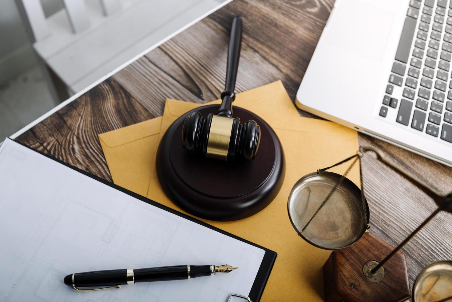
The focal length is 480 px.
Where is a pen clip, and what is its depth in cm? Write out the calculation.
Pixel: (92, 289)
Opposite edges: (72, 285), (120, 288)
Apparent span = √((120 − 72)² + (288 − 285)²) = 48 px
True span ≈ 4.5 cm
Depth = focal length × true span ÷ apparent span = 480 × 4.5 ÷ 48 = 45.0 cm
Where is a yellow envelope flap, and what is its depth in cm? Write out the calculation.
Pixel: (267, 116)
Opposite edges: (165, 107), (353, 131)
Apparent span = √((353 − 165)² + (131 − 107)²) = 190 px
True span ≈ 22.9 cm
Depth = focal length × true span ÷ apparent span = 480 × 22.9 ÷ 190 = 57.9 cm
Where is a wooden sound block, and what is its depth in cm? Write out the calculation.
Pixel: (220, 175)
Opposite edges: (157, 170), (283, 176)
Apparent span = √((283 − 157)² + (176 − 170)²) = 126 px
True span ≈ 13.1 cm
Depth = focal length × true span ÷ apparent span = 480 × 13.1 ÷ 126 = 49.9 cm
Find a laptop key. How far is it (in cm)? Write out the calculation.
Pixel: (406, 40)
Opposite edges: (401, 61), (410, 18)
Apparent span = √((410 − 401)² + (61 − 18)²) = 44 px
True span ≈ 5.7 cm
Depth = focal length × true span ÷ apparent span = 480 × 5.7 ÷ 44 = 62.2 cm
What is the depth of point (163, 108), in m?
0.584
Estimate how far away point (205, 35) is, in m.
0.650
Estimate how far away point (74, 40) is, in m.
0.793
